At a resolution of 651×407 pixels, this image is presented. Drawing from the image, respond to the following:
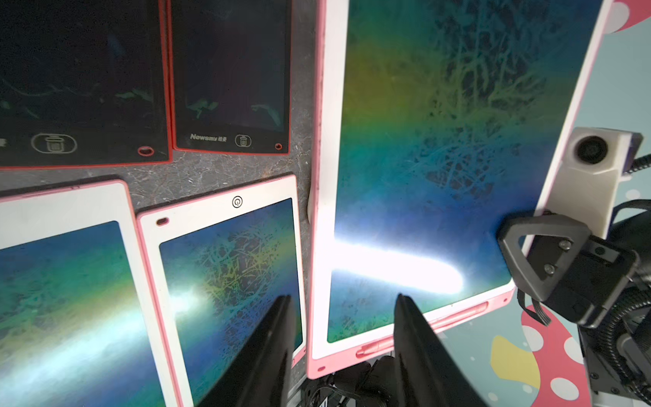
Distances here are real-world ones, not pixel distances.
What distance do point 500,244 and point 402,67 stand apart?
13.8cm

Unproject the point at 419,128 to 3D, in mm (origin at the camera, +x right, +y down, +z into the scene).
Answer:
(46, -34, 122)

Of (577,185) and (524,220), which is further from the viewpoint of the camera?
(577,185)

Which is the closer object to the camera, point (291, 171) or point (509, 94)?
point (509, 94)

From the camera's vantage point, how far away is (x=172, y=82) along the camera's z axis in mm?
236

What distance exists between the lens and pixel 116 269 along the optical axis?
0.22 metres

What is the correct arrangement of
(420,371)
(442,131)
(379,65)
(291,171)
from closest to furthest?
(420,371)
(379,65)
(442,131)
(291,171)

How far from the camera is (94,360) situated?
21.4cm

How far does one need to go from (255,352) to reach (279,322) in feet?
0.04

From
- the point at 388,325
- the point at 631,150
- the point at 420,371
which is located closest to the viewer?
the point at 420,371

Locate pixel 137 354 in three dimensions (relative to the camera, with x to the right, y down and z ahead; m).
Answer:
(-0.165, 0.125, 0.237)

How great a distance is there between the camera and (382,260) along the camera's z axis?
0.464 feet

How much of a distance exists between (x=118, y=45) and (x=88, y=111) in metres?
0.05

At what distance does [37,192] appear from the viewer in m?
0.18

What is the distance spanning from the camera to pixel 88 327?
20.8 centimetres

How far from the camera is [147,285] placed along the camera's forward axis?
238 millimetres

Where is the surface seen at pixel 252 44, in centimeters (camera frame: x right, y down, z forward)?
(-8.3, -17.2, 29.7)

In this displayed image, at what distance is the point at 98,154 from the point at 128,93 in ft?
0.17

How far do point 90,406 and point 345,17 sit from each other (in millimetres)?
313

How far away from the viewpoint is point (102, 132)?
20.2 centimetres

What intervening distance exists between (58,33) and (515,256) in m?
0.35

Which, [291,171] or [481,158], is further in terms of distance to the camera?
[291,171]

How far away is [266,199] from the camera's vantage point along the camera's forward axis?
33.7cm
